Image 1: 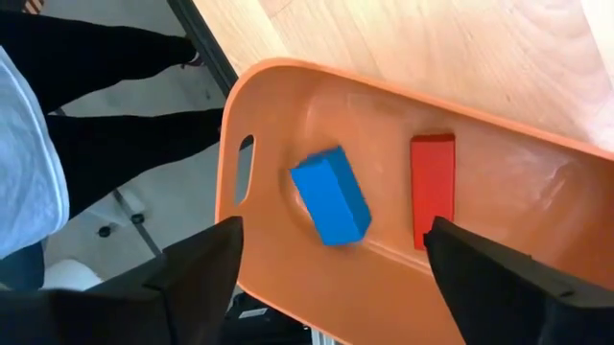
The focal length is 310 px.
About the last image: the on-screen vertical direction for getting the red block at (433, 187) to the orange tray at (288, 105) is up
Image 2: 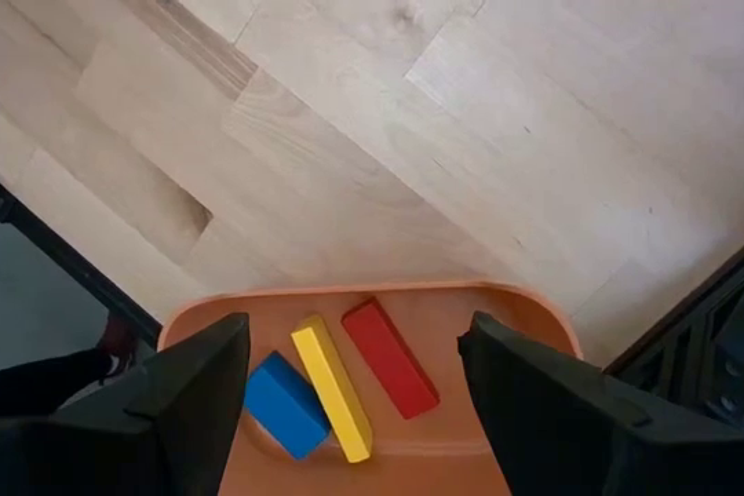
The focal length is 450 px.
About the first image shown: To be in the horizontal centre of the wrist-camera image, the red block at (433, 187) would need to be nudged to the left.
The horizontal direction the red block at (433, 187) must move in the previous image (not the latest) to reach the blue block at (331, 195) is left.
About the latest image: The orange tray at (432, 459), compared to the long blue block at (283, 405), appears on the right side in the image.
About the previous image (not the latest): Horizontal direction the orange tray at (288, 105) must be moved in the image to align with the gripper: right.
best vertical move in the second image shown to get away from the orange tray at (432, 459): up
